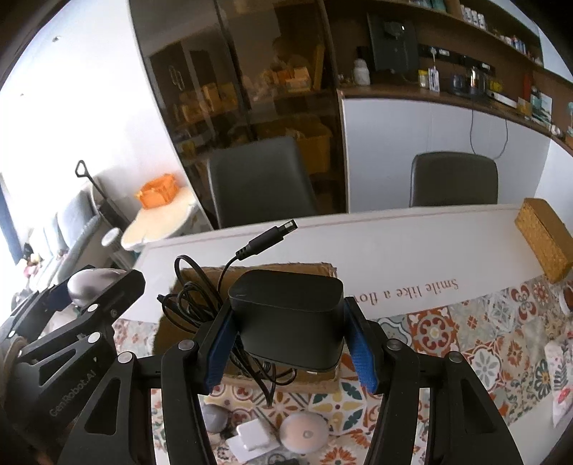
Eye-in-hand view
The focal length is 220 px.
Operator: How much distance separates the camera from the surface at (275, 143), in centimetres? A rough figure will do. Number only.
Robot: 77
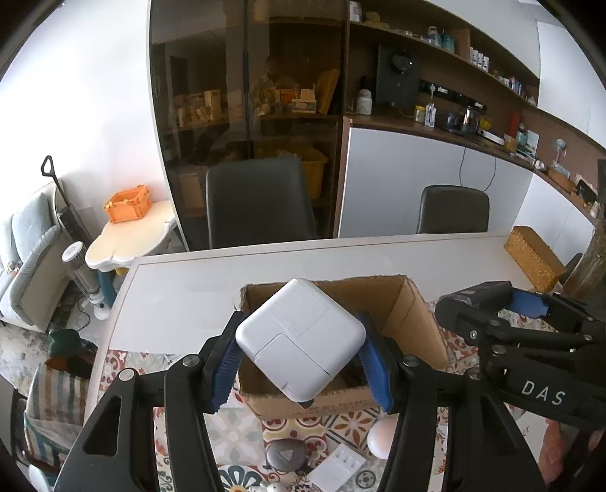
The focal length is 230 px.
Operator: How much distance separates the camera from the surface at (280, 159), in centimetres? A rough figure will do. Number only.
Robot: 81
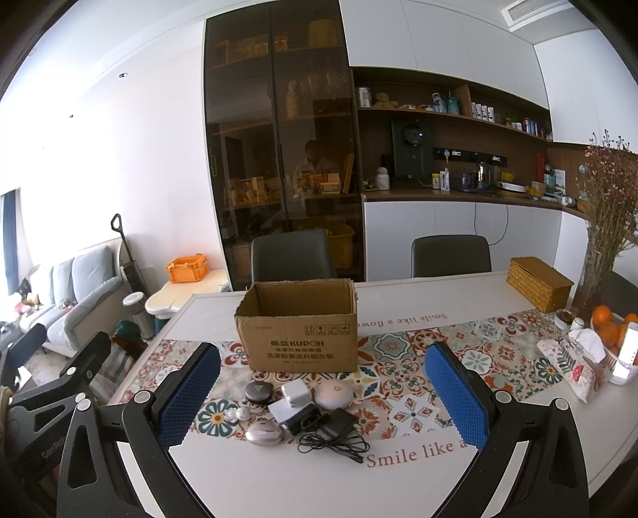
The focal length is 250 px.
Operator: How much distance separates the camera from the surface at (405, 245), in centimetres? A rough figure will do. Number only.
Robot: 127
